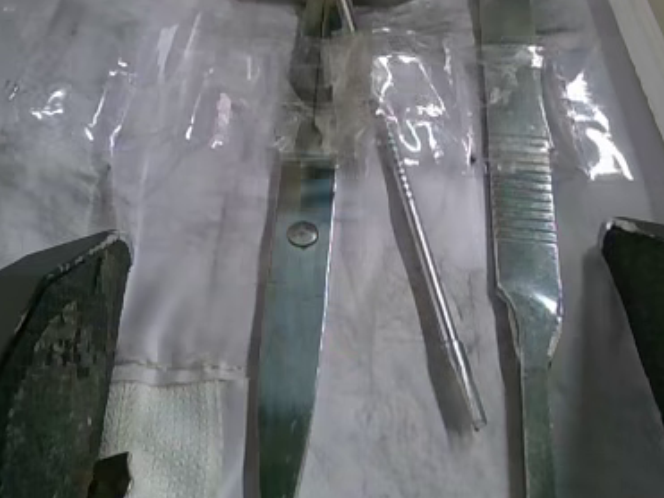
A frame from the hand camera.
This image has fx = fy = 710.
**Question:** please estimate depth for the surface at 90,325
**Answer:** Roughly 8.4 cm from the viewpoint.

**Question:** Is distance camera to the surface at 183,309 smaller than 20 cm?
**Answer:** Yes

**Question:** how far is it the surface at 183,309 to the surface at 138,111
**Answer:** Approximately 3.9 cm.

